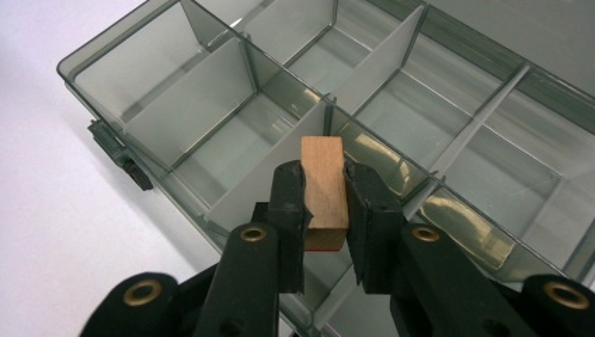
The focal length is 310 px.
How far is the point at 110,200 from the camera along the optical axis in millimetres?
149

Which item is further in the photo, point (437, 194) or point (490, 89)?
point (490, 89)

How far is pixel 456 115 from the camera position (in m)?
0.155

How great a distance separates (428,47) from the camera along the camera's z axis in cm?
16.9

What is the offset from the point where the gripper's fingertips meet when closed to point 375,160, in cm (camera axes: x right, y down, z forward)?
(2.3, -1.0, 1.3)

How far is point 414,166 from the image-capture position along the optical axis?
0.346 feet

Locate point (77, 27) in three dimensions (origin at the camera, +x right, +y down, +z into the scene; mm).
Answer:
(-138, -89, 191)

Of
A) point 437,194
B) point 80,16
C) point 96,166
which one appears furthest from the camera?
point 80,16

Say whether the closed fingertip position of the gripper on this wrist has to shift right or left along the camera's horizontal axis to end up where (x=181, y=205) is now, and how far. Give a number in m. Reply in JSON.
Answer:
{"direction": "left", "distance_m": 0.048}

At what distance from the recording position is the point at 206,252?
0.452ft

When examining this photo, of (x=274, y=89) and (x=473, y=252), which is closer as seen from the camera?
(x=473, y=252)

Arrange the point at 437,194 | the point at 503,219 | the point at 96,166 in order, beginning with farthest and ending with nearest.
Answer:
the point at 96,166, the point at 503,219, the point at 437,194

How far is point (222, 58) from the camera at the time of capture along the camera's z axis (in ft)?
0.423

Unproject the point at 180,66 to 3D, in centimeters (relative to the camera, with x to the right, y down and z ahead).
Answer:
(-6.7, -5.8, 17.5)

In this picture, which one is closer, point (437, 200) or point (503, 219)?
point (437, 200)

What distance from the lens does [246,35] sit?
0.433ft

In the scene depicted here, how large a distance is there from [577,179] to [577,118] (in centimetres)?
3.6

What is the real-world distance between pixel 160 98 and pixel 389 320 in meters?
0.126

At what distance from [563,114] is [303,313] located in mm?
129

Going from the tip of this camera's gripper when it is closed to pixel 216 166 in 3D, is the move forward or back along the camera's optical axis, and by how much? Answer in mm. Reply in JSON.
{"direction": "forward", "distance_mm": 40}

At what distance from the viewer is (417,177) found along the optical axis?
11.1 centimetres

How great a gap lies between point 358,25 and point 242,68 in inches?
3.13

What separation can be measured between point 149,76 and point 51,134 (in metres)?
0.062

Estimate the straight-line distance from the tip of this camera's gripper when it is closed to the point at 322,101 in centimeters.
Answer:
3.1

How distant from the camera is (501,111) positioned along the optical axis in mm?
154

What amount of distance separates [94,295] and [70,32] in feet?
0.527

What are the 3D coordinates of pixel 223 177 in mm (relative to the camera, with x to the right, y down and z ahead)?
(-36, 5, 150)
